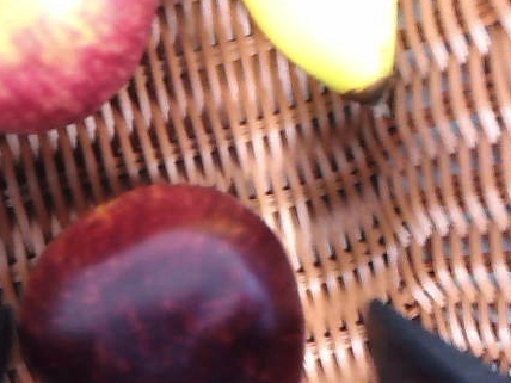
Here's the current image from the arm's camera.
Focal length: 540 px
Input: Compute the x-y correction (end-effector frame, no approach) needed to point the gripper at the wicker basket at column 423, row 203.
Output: 2.5 inches right, 0.5 inches up
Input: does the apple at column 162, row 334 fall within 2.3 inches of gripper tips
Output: yes
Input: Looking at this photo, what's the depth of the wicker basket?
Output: 6.0 inches
